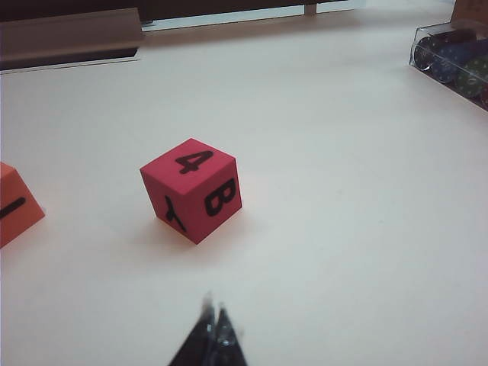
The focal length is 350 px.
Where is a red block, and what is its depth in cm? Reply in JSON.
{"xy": [191, 182], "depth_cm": 23.7}
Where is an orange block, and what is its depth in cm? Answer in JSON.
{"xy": [20, 211], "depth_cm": 27.9}
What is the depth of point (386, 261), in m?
0.234
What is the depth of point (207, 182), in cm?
24.1
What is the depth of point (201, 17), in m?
0.705
